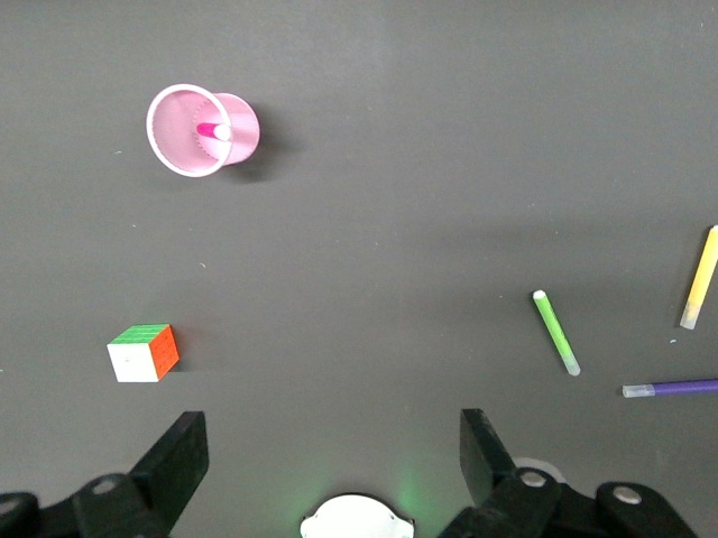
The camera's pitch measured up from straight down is 20 degrees.
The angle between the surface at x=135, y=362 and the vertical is 89 degrees.
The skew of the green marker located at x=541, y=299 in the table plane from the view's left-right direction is 60 degrees.
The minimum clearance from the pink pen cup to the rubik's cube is 24 cm.
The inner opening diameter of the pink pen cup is 8 cm.
